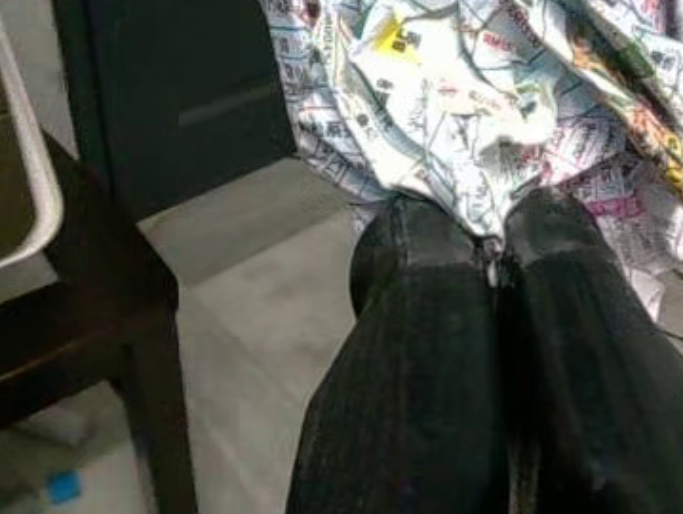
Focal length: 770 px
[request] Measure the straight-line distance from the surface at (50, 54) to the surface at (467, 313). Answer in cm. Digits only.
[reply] 97.2
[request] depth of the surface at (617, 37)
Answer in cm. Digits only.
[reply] 8.8
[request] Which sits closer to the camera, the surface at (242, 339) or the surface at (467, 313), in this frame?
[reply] surface at (467, 313)
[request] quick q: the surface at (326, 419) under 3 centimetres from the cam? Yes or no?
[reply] no
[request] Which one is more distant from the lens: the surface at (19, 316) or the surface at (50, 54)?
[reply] surface at (50, 54)
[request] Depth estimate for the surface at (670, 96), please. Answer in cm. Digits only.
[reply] 8.8
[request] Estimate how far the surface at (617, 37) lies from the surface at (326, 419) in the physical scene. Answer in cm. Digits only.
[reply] 5.7
